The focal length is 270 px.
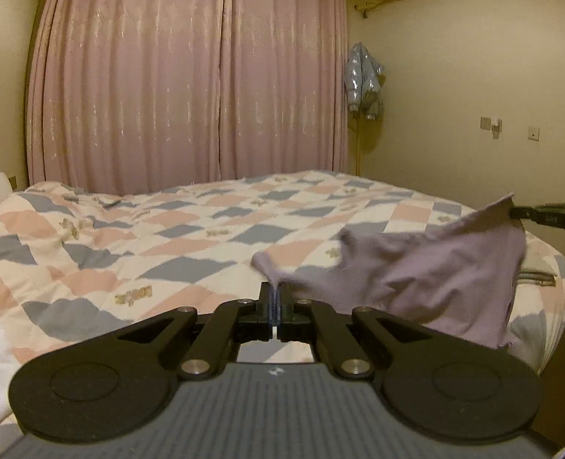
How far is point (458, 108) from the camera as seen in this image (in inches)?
68.43

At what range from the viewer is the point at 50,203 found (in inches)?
24.47

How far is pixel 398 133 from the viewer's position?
2329mm

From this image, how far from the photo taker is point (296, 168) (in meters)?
2.41

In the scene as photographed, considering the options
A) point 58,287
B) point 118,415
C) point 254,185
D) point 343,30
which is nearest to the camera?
point 118,415

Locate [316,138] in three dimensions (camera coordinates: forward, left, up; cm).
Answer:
(241.8, -32.2, 84.4)

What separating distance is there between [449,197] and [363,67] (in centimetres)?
144.1

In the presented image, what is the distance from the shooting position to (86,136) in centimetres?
153.4

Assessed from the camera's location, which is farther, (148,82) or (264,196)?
(148,82)

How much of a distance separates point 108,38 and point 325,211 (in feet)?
6.55

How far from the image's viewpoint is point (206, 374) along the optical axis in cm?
5.7

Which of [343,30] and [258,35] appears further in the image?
[343,30]

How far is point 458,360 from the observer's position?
0.05 meters

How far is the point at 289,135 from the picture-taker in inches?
89.23

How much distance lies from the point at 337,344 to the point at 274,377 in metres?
0.02

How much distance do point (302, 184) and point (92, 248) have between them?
110.9cm

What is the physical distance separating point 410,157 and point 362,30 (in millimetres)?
1535

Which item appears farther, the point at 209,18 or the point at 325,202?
the point at 209,18

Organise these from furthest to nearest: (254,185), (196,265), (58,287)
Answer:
(254,185), (196,265), (58,287)

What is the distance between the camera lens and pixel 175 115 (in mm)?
1804

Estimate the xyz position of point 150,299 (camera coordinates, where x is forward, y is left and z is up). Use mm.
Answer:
(475, 258, -139)

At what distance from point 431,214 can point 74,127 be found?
7.490 feet

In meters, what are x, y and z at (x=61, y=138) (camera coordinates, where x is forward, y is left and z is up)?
(1.432, 1.654, 0.669)
